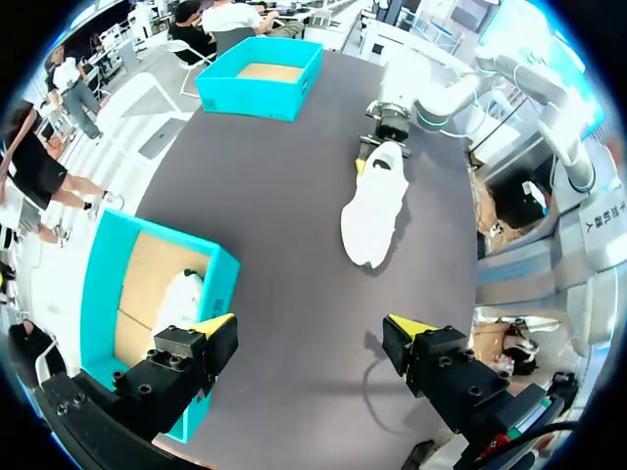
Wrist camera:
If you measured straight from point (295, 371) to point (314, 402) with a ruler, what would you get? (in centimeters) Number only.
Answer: 9.2
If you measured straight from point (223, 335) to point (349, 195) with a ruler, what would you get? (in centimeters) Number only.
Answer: 43.7
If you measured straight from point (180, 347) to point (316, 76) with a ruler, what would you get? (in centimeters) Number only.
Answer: 86.8
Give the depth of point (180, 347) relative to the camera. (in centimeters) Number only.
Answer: 6.2
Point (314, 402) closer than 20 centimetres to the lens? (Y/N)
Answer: N
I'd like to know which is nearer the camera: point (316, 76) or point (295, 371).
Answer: point (295, 371)
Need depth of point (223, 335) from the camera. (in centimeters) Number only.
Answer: 9.4
